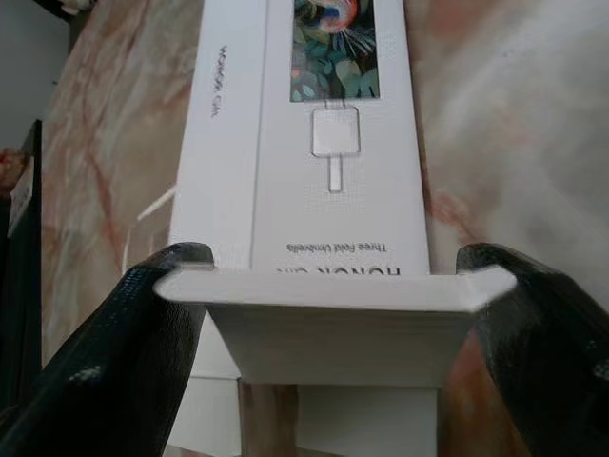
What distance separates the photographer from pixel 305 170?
13.4cm

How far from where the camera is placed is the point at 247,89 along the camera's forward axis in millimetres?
155

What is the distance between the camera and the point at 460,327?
2.99 inches

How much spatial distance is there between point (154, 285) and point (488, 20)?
0.459ft

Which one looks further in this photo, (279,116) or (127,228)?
(127,228)

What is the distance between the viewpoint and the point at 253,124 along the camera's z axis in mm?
147

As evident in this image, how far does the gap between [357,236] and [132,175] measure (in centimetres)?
25.2

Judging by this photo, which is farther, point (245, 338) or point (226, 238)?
point (226, 238)

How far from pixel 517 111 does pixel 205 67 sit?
0.431 ft

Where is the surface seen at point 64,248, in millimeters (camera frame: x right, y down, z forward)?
(-246, 23, 389)

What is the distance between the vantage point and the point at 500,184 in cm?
11.7

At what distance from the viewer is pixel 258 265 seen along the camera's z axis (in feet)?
0.41

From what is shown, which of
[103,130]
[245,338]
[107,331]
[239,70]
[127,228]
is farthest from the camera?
[103,130]

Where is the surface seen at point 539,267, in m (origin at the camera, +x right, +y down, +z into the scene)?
(0.044, 0.008, 0.073)

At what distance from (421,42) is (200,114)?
0.10 m

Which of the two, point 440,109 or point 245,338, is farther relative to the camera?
point 440,109

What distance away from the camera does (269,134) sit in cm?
14.3

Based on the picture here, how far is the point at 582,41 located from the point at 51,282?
449mm

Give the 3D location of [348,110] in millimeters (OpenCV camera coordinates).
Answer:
(15, -42, 140)

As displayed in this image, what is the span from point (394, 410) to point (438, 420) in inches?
0.46

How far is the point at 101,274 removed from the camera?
30.1 cm

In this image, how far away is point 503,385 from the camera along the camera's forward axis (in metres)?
0.08

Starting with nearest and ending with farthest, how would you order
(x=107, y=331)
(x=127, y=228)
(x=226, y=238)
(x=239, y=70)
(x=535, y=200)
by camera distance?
(x=107, y=331) → (x=535, y=200) → (x=226, y=238) → (x=239, y=70) → (x=127, y=228)
